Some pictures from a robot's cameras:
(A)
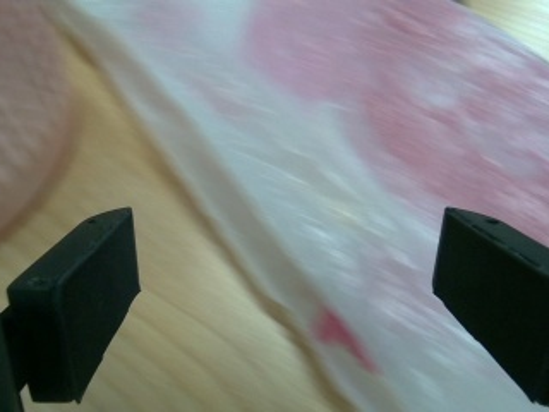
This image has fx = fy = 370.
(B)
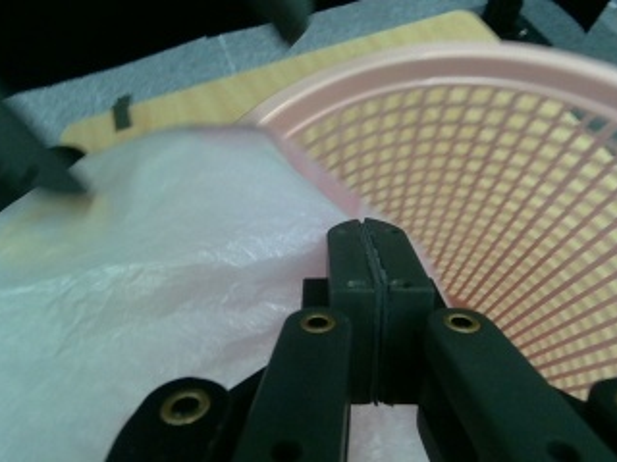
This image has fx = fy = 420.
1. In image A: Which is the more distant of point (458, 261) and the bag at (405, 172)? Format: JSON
{"answer": "bag at (405, 172)"}
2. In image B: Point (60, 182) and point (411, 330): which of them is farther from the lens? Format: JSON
{"answer": "point (60, 182)"}
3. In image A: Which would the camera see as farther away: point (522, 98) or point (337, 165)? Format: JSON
{"answer": "point (522, 98)"}
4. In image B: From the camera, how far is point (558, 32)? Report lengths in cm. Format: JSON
{"answer_cm": 151.6}
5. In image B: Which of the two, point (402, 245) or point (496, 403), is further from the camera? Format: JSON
{"answer": "point (402, 245)"}
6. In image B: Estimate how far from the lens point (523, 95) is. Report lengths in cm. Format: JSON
{"answer_cm": 20.9}
